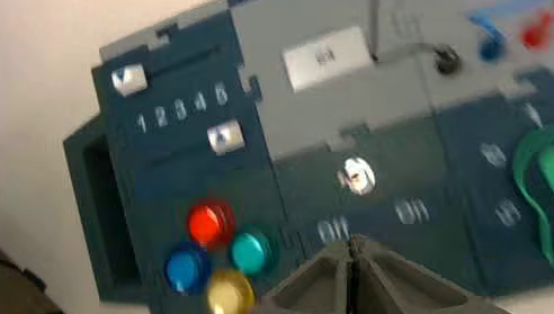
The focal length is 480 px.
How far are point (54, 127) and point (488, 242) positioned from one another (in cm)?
39.1

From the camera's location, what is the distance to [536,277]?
0.777ft

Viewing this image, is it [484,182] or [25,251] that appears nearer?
[484,182]

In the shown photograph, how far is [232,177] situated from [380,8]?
13.3cm

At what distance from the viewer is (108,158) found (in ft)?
1.149

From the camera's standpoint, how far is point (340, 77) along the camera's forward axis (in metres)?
0.278

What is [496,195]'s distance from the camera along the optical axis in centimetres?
24.5

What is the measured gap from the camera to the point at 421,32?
26.2 centimetres

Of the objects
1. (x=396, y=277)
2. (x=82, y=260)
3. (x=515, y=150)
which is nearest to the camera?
(x=396, y=277)

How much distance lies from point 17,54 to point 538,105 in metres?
0.458

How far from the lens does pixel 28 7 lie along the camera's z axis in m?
0.477

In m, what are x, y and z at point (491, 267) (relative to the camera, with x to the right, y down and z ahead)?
(0.115, 0.059, 0.245)

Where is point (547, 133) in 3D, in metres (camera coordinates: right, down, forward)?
(0.131, -0.012, 0.220)

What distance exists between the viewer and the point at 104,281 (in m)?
0.332

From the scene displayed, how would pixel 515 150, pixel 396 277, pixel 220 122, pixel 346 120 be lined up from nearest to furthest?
pixel 396 277 → pixel 515 150 → pixel 346 120 → pixel 220 122

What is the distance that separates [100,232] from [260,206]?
0.388 ft

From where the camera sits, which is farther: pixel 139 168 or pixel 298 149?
pixel 139 168

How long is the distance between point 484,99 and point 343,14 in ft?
0.308

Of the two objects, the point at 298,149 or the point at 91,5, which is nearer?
the point at 298,149

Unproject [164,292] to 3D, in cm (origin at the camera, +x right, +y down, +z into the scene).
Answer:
(-7.2, 8.8, 31.6)

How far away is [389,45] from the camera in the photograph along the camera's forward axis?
0.268m

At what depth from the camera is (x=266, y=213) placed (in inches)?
11.50

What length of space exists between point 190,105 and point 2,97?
0.272 metres
